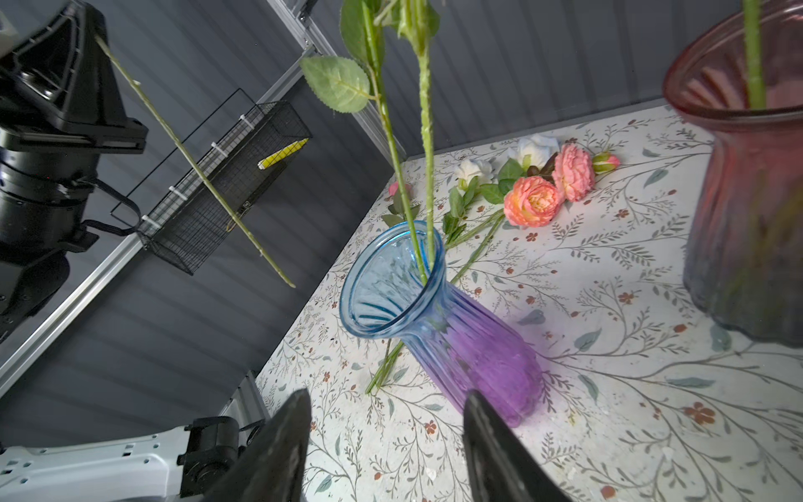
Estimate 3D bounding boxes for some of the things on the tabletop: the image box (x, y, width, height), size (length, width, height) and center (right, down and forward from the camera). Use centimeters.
orange pink flower: [504, 176, 60, 51]; [7.4, 4.7, 5.8]; [19.5, -6.2, 42.7] cm

